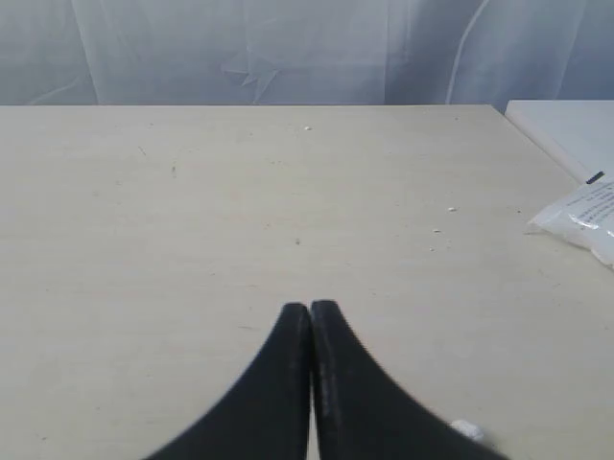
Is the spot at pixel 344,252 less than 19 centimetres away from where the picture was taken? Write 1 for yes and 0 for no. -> 0
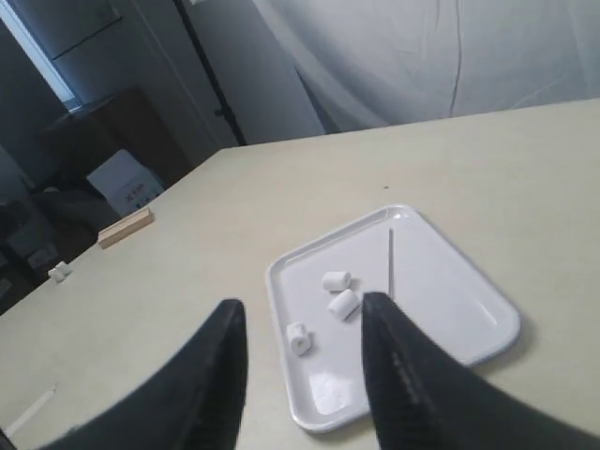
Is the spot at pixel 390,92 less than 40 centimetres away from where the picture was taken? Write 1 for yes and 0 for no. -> 0
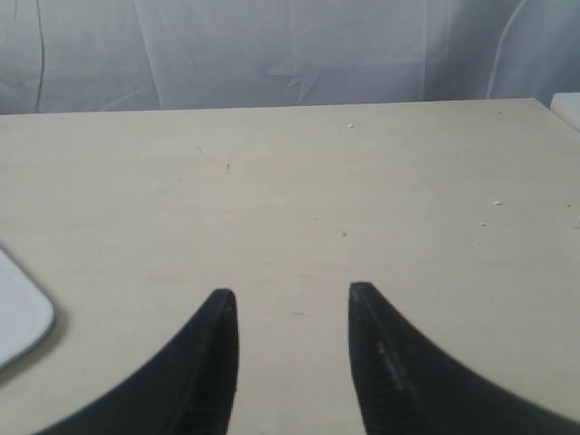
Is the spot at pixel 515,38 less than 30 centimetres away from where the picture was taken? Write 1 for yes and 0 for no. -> 0
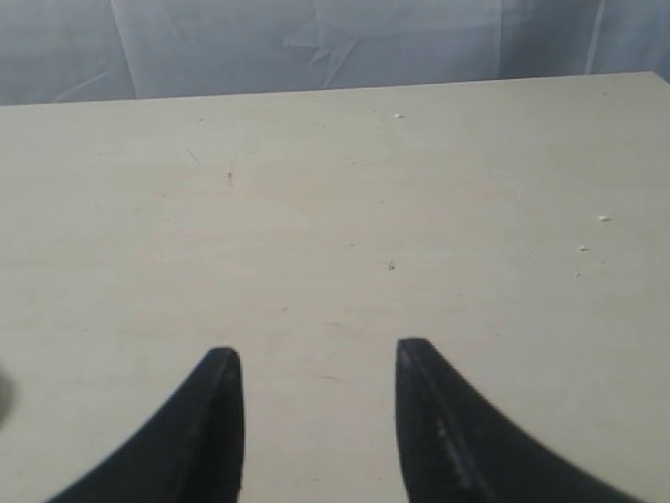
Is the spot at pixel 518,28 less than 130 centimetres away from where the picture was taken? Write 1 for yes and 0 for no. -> 1
